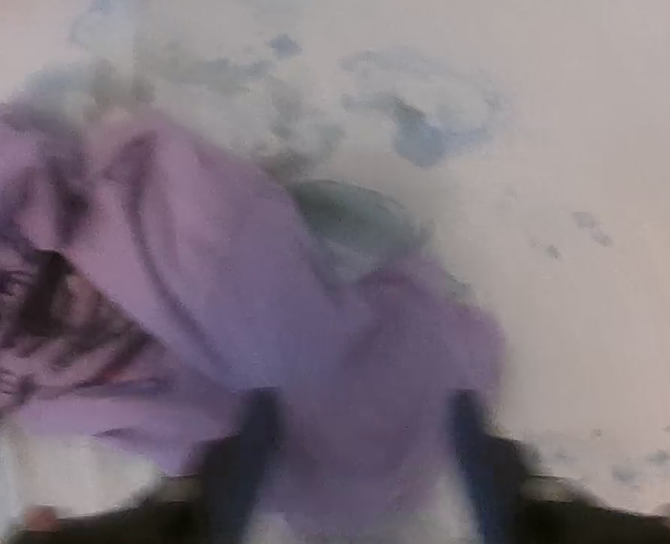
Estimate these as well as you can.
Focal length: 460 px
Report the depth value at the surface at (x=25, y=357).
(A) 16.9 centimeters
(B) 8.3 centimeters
A
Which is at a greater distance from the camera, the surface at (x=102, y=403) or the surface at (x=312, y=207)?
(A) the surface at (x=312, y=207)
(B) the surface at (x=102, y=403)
A
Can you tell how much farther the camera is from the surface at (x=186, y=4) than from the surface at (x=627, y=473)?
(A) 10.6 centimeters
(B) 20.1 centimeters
A
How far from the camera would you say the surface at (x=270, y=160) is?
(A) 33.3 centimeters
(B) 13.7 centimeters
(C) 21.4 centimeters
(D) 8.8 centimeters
C
